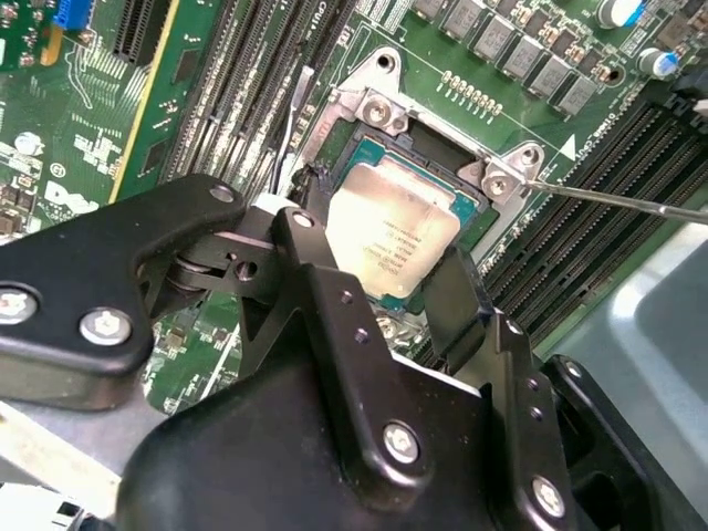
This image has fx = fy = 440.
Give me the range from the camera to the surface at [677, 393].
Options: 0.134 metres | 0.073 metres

0.134 metres

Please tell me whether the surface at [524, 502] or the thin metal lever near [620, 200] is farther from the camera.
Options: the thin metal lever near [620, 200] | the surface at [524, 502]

the thin metal lever near [620, 200]

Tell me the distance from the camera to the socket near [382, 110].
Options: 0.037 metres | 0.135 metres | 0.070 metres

0.135 metres

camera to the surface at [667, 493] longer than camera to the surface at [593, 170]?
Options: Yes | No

No

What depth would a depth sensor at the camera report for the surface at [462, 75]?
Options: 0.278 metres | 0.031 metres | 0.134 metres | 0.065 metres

0.134 metres

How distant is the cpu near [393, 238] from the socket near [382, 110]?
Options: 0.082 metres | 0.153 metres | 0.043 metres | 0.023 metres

0.043 metres

